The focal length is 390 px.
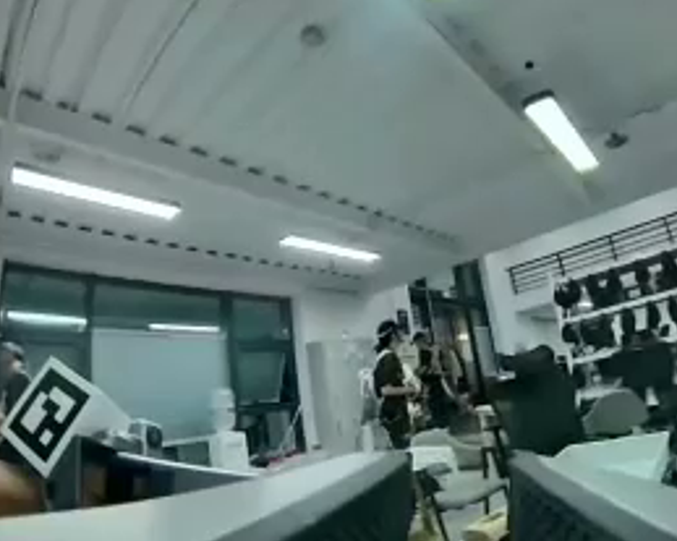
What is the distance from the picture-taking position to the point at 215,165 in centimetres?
311.8

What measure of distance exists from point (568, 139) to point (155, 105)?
2752 millimetres

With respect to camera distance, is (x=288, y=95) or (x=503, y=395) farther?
(x=288, y=95)

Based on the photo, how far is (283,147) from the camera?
301.5 cm

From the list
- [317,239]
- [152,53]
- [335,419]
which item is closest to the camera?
[152,53]

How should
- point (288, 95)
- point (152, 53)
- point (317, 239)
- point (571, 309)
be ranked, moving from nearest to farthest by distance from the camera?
point (152, 53) < point (288, 95) < point (571, 309) < point (317, 239)

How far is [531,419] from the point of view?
6.479 ft

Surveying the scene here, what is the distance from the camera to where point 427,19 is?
1.680 meters

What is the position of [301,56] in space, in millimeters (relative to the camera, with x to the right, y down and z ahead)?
(-261, -1217, 2164)

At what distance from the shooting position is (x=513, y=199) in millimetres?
3995

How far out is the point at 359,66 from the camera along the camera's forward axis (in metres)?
2.239

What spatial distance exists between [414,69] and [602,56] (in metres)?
1.282

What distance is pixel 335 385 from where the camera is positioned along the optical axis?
4912 millimetres

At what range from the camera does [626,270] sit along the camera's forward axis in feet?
9.816

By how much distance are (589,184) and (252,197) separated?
3.377 meters

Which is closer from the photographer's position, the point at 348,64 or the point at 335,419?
the point at 348,64

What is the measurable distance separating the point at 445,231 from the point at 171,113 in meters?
3.351

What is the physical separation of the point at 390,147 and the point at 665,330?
290.8cm

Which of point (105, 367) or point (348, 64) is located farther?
point (105, 367)

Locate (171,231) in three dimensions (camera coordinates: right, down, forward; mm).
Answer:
(-1694, -382, 4067)

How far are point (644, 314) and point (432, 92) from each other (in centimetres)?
273.6

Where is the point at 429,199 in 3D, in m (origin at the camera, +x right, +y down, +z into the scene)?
(0.920, -0.737, 3.957)

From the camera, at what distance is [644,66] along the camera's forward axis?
6.575ft
